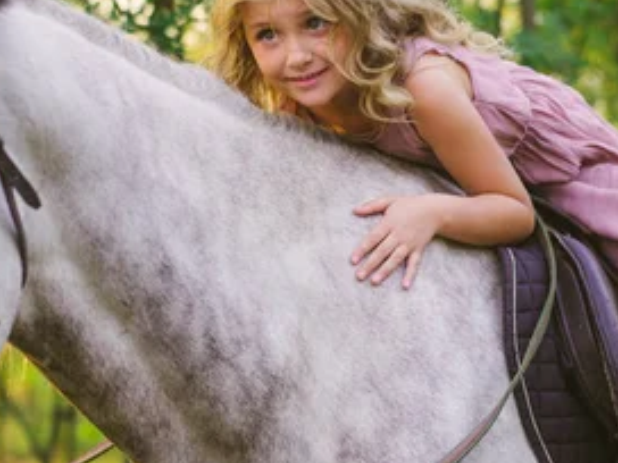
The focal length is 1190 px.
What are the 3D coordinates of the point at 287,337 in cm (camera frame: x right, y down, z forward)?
(-4, 20, 234)

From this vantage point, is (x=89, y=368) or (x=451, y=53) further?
(x=451, y=53)

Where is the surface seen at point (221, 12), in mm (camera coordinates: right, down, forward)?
(-196, -492, 2648)

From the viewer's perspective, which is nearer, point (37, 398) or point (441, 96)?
point (441, 96)

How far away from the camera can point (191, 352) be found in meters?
2.26

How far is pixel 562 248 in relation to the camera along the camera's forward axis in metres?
2.75

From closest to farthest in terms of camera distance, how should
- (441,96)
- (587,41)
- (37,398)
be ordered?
(441,96), (587,41), (37,398)

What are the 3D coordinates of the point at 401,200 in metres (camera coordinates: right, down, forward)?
(0.19, -0.06, 2.50)

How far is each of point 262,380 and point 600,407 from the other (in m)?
0.77

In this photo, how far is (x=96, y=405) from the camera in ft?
7.39

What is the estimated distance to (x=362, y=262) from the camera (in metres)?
2.43

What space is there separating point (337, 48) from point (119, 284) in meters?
0.73

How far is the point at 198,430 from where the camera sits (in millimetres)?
2315

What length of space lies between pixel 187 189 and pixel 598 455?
1084 mm

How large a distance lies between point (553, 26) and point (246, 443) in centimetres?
524

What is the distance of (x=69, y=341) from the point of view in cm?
218

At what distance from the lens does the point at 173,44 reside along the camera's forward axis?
13.8 feet

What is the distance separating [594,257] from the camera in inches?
110

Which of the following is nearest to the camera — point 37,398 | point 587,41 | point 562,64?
point 562,64

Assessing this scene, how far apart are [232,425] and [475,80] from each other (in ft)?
3.16

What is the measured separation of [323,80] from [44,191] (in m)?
0.72

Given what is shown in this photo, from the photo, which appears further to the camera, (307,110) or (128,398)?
(307,110)

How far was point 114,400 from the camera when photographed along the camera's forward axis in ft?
7.39
